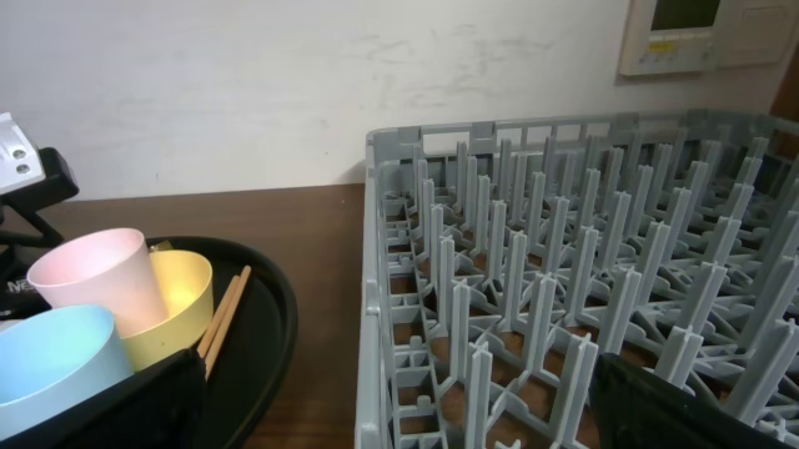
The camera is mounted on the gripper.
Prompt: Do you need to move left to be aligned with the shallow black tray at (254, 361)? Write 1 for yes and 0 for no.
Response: 1

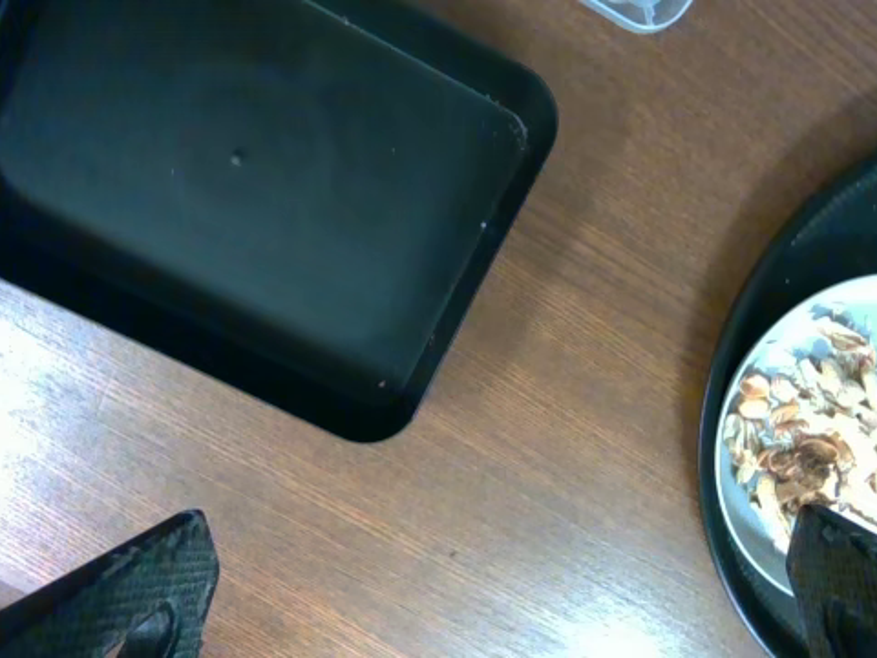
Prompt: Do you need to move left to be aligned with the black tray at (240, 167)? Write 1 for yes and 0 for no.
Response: 1

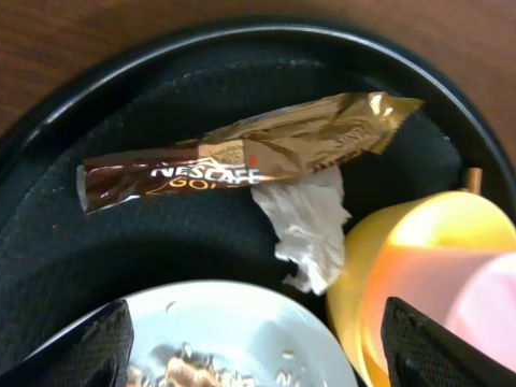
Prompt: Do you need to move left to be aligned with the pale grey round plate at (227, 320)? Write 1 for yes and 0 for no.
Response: 1

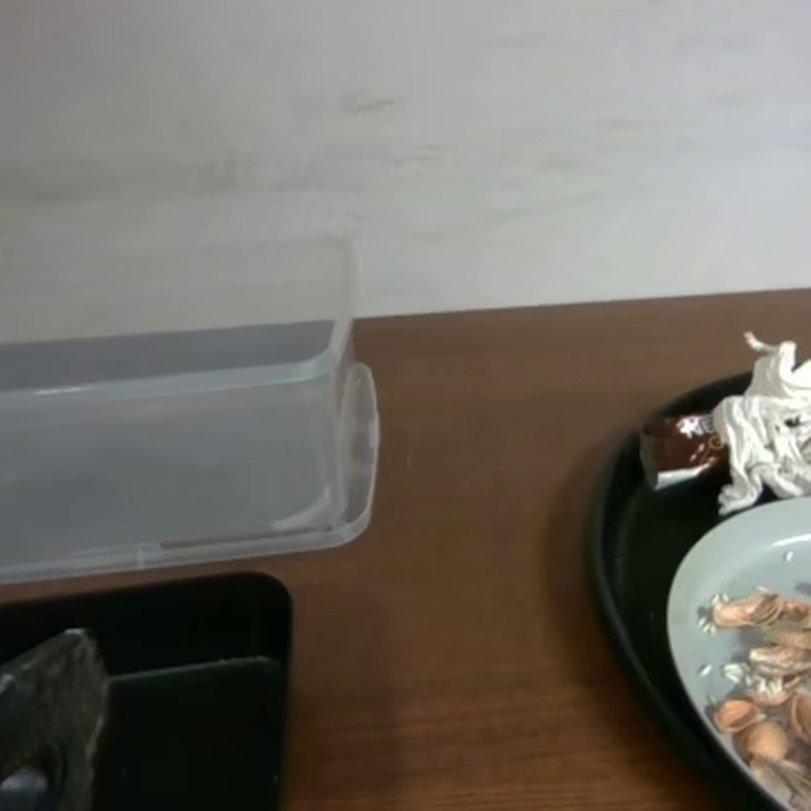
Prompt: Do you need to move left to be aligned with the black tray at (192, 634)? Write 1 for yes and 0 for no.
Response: 1

